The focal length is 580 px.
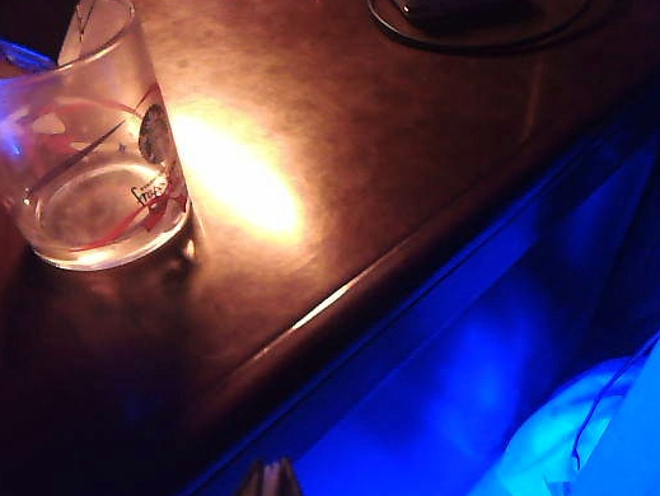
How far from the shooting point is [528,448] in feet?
2.685

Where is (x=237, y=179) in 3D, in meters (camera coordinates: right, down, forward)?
(-0.047, -0.034, 0.289)

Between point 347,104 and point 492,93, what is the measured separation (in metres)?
0.082

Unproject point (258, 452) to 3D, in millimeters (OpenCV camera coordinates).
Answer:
(-26, 74, 210)

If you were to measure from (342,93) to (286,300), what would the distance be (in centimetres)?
15.7

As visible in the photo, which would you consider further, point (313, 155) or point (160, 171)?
point (313, 155)

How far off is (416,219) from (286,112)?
0.374 feet

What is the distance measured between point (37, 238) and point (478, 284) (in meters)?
0.199

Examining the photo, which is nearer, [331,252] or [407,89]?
[331,252]

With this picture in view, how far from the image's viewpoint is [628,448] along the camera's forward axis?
0.514 m

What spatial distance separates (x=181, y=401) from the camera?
202 millimetres

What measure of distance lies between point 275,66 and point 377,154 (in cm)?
11.5

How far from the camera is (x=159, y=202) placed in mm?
243

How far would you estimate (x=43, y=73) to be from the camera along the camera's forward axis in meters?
0.185

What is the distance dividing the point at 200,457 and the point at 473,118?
218mm

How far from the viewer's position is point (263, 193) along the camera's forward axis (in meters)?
0.279

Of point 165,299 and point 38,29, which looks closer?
point 38,29

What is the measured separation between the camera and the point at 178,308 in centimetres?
23.2

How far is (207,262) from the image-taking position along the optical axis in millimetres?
249

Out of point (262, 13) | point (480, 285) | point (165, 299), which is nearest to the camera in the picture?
point (165, 299)

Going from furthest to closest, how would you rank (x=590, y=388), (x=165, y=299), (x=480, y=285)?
(x=590, y=388), (x=480, y=285), (x=165, y=299)

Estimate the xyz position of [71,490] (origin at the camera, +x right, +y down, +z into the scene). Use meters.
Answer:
(-0.081, 0.076, 0.183)

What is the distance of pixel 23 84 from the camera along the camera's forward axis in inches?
7.31
